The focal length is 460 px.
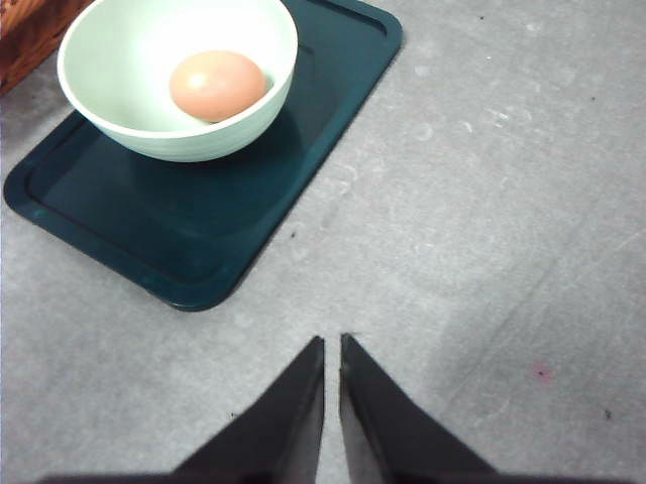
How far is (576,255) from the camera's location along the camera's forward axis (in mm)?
275

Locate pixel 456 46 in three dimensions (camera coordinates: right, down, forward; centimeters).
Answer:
(9.5, -14.7, 34.8)

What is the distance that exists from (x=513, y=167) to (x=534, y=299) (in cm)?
9.1

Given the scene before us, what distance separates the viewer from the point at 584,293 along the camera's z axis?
0.265 metres

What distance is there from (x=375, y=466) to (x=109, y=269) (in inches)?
9.35

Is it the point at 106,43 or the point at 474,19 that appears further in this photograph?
the point at 474,19

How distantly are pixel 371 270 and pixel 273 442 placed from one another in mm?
198

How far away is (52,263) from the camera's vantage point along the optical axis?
10.50 inches

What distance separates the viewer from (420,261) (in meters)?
0.272

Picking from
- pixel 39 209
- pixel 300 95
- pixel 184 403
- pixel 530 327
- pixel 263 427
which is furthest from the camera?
pixel 300 95

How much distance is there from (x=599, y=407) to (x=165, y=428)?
0.222m

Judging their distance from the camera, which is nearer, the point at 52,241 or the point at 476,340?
the point at 476,340

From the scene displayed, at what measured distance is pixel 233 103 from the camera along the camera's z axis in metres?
0.271

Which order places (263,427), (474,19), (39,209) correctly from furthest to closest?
(474,19) → (39,209) → (263,427)

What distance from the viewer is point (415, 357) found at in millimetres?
248

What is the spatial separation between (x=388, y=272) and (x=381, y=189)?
0.058 metres

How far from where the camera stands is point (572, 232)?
0.924ft

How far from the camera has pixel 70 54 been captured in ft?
0.829

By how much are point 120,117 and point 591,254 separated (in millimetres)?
294

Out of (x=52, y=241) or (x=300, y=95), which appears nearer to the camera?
(x=52, y=241)

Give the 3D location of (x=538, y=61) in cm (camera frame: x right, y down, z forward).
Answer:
(15.4, -13.5, 34.3)

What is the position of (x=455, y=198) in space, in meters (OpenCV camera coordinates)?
(0.079, -0.027, 0.291)

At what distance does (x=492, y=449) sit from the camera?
22.9 cm
